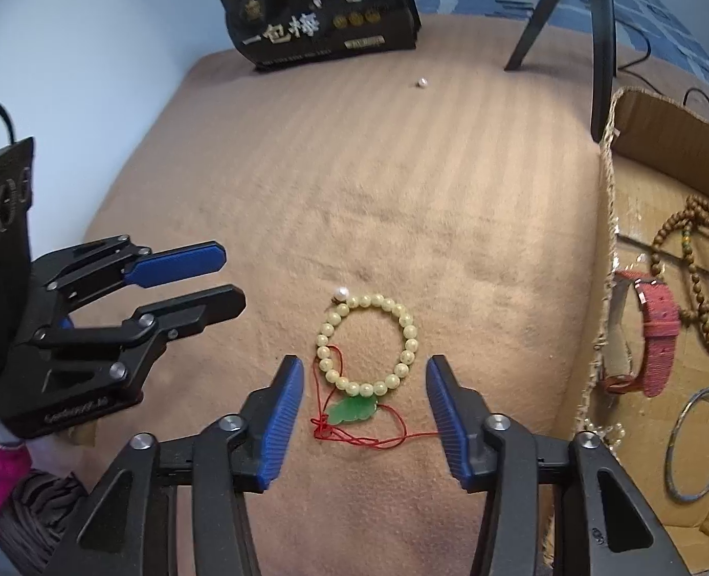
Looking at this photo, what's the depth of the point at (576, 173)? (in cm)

17

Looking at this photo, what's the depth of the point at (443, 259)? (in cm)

18

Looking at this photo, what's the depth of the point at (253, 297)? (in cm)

21

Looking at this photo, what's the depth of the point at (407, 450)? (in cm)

15

